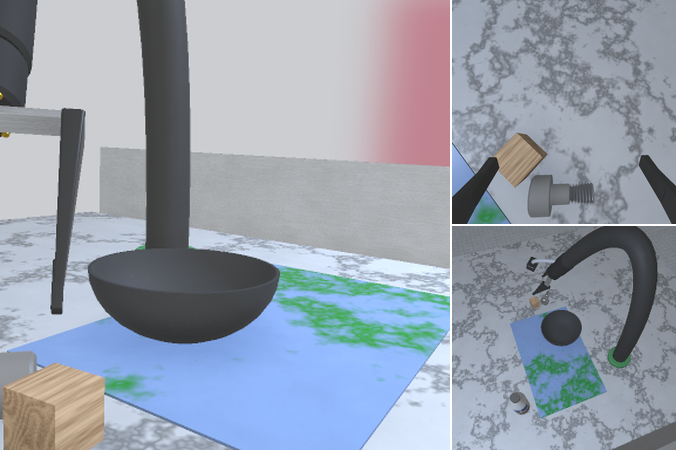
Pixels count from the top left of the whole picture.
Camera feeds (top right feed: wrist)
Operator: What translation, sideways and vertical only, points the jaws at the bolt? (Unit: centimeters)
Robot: I'd say 1.6cm to the left and 5.9cm down.
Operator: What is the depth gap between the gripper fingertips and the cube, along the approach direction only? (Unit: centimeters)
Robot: That'd be 3.1cm.
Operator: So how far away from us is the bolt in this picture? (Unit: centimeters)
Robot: 14.0cm or so.
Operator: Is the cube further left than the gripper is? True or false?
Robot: true
